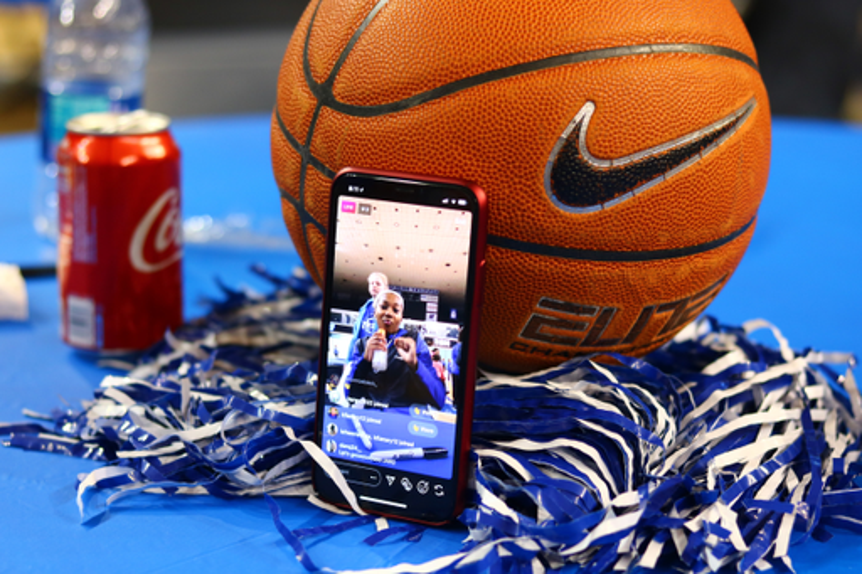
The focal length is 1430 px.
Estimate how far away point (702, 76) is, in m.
0.62
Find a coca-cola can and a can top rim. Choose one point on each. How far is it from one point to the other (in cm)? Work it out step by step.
Coca-cola can: at (118, 231), depth ≈ 74.7 cm
Can top rim: at (118, 123), depth ≈ 75.7 cm
Difference in the image plane ≈ 5.8 cm
Depth difference = 75.7 - 74.7 = 1.0 cm
Total distance = √(difference in the image plane² + depth difference²) = √(5.8² + 1.0²) = 5.9 cm
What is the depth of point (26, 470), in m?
0.64
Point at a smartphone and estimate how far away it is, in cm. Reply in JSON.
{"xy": [401, 340], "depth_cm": 61.4}
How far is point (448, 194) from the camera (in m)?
0.60
